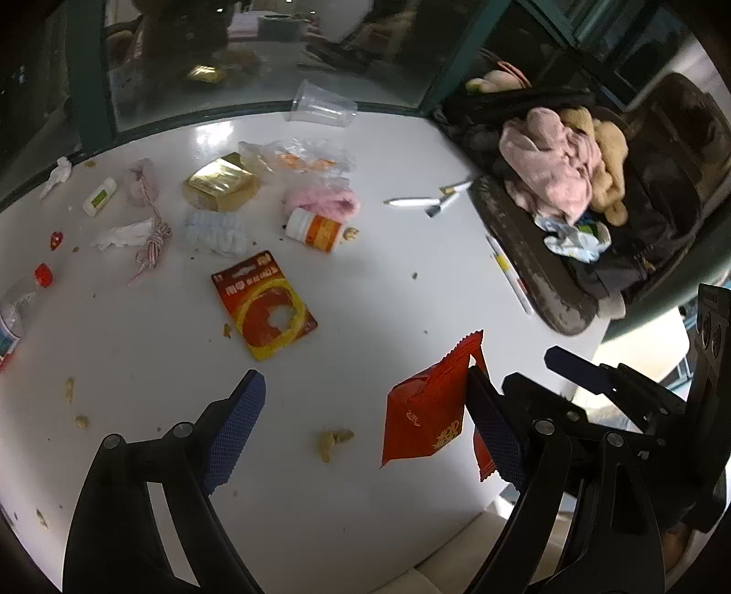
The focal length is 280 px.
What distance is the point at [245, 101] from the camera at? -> approximately 44.5 cm
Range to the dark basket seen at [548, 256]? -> approximately 49.6 cm
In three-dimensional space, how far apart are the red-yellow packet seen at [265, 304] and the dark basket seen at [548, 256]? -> approximately 54.5 cm
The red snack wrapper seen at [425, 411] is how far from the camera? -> approximately 10.7 cm
